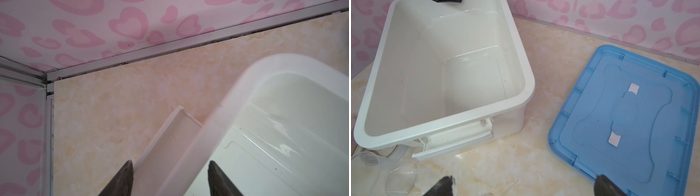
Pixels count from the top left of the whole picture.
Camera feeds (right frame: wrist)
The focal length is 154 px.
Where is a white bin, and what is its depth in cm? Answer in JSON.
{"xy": [447, 121], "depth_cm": 20.8}
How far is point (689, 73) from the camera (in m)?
0.391
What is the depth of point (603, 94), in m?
0.373
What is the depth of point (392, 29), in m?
0.306
